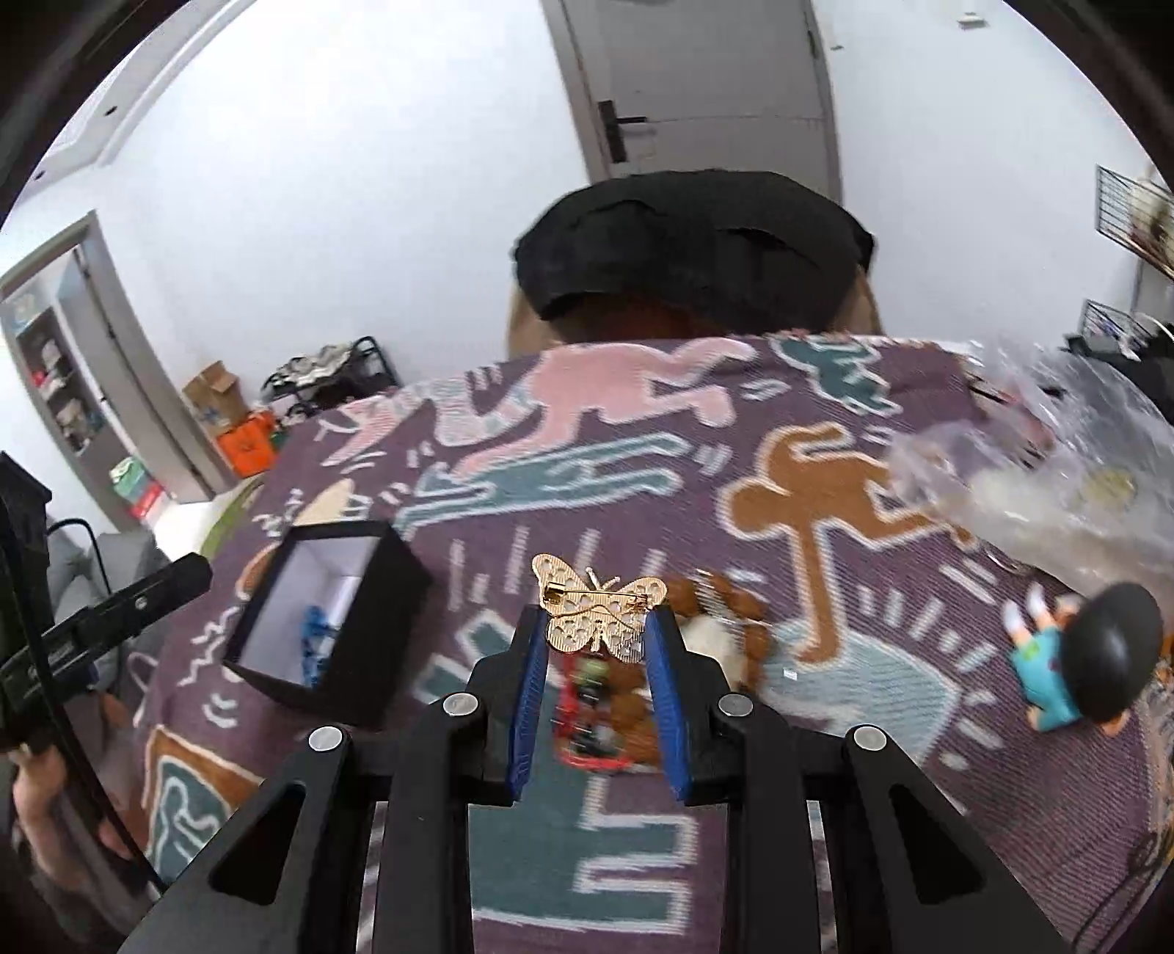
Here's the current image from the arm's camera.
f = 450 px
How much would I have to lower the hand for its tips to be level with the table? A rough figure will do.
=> about 10 centimeters
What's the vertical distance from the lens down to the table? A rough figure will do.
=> about 22 centimeters
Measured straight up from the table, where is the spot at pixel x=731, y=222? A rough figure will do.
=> about 9 centimeters
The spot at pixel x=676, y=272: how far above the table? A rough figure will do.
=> about 3 centimeters
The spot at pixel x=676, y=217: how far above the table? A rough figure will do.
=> about 10 centimeters
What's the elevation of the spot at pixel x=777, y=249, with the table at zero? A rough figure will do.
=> about 6 centimeters
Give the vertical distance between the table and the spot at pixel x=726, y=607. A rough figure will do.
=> about 2 centimeters
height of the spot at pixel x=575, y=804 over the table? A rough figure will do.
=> about 0 centimeters
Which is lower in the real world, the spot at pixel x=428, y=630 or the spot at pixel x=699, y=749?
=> the spot at pixel x=428, y=630
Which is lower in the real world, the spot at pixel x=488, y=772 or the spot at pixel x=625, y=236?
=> the spot at pixel x=625, y=236
